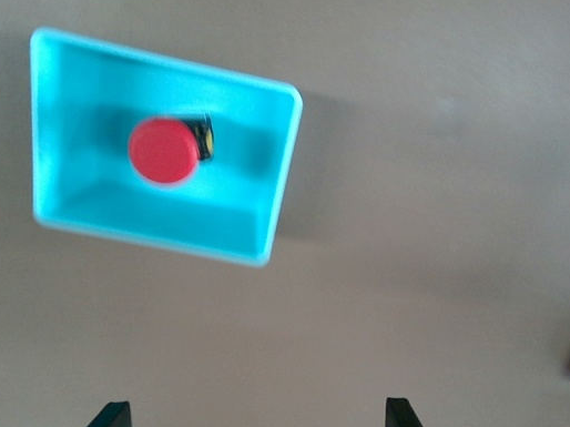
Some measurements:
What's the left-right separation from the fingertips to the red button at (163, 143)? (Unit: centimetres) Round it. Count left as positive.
6
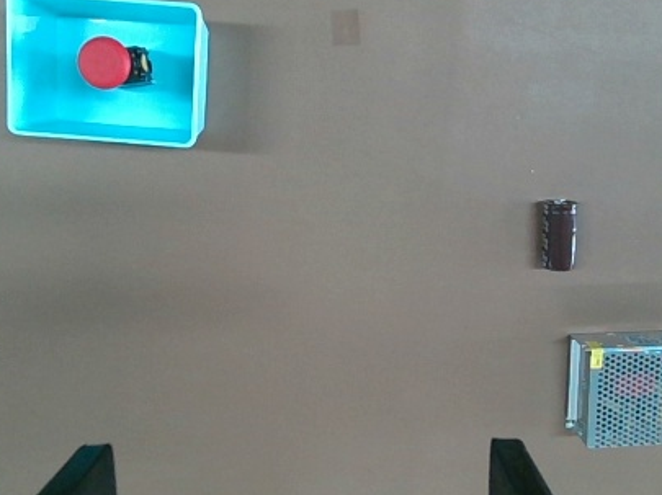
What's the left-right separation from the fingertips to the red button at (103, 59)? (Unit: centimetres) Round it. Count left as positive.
17
